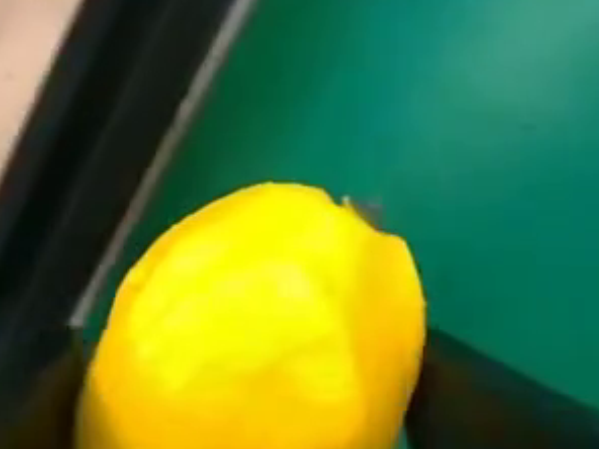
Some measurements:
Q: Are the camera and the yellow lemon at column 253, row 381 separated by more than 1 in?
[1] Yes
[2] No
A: 1
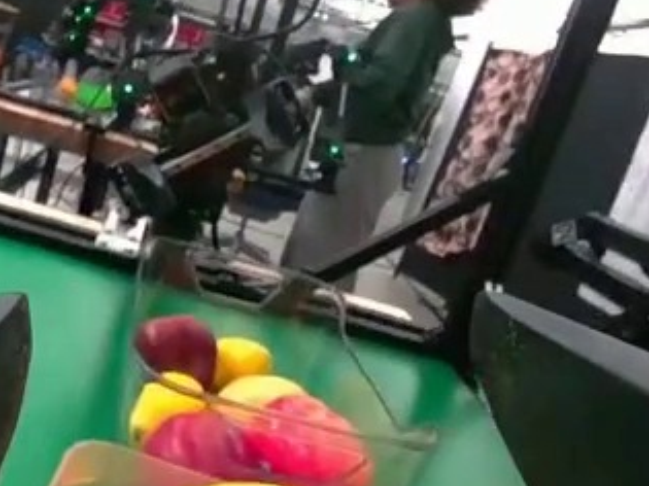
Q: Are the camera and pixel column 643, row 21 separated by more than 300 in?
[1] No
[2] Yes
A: 1
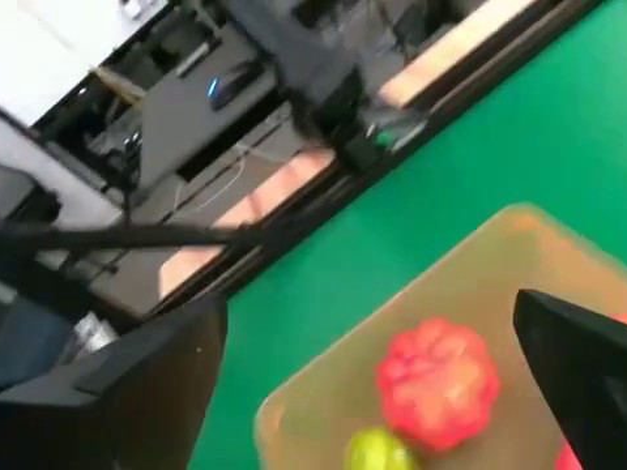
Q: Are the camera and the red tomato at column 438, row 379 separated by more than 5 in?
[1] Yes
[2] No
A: 1
